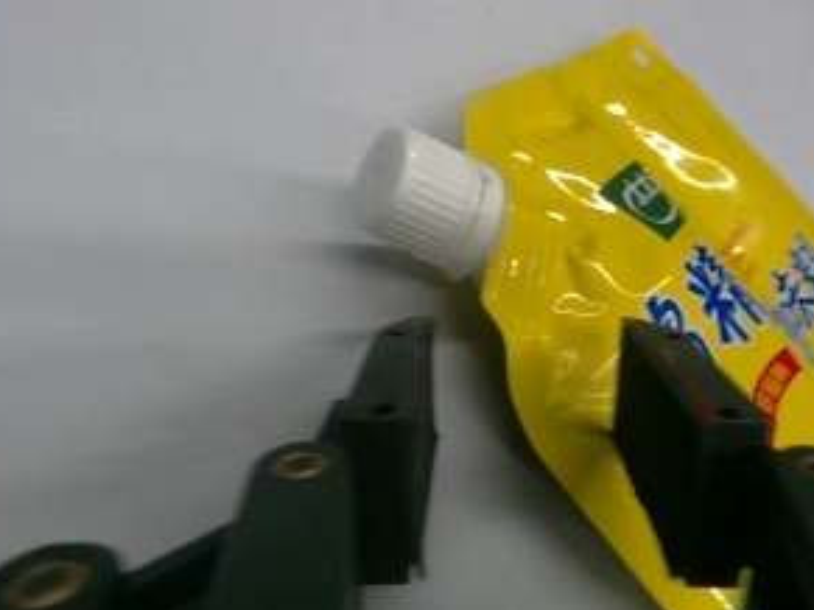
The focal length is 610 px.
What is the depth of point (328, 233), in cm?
12.1
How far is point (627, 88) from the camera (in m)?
0.173
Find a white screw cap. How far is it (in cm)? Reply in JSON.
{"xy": [429, 188], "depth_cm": 9.3}
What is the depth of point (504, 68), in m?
0.176
